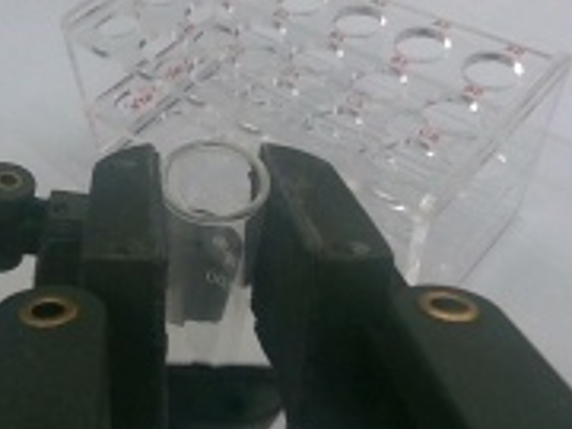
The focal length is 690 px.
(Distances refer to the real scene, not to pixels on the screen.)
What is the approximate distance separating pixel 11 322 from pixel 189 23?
0.198 metres

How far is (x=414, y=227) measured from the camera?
0.191 meters

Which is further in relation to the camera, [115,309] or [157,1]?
[157,1]

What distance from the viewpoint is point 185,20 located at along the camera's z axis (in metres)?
0.249

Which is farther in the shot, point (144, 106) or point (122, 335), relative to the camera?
point (144, 106)

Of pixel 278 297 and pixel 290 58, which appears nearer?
pixel 278 297

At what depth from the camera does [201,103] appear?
0.734ft

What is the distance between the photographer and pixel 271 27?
245mm

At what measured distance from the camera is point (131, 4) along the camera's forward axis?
256mm

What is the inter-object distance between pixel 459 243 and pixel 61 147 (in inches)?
6.88

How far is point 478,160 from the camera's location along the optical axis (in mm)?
200

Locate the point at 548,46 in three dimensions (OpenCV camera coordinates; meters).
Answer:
(0.119, -0.078, 0.347)

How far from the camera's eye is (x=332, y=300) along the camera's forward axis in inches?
3.13

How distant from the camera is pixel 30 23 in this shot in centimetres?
37.3

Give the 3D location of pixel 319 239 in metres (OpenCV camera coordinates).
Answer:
(0.003, 0.003, 0.081)

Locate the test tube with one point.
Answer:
(214, 204)

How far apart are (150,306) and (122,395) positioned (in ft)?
0.038

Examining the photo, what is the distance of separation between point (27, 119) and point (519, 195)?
218mm
